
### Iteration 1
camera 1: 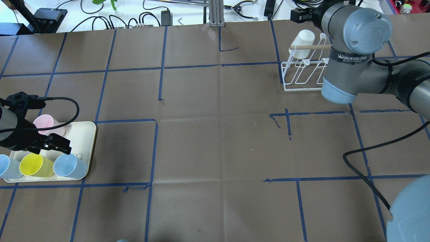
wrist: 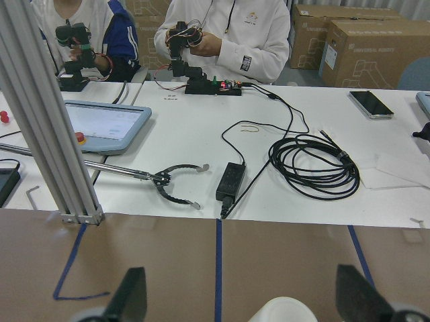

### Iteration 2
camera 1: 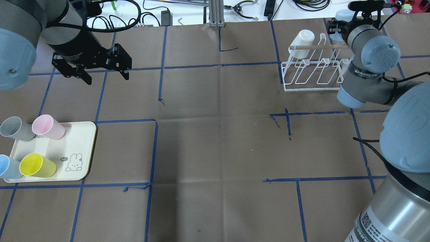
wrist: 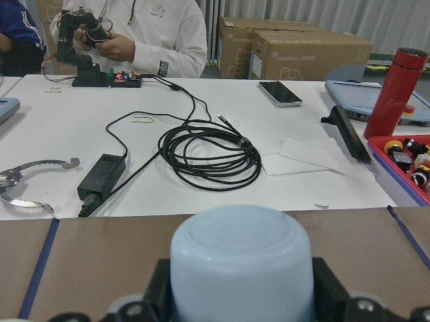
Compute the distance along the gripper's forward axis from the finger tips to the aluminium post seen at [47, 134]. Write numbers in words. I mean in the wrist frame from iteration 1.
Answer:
eleven inches
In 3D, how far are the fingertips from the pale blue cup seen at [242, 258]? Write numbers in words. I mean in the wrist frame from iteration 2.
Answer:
two inches
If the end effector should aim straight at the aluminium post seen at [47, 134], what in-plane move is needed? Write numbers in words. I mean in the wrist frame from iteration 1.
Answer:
left: ten inches, up: three inches
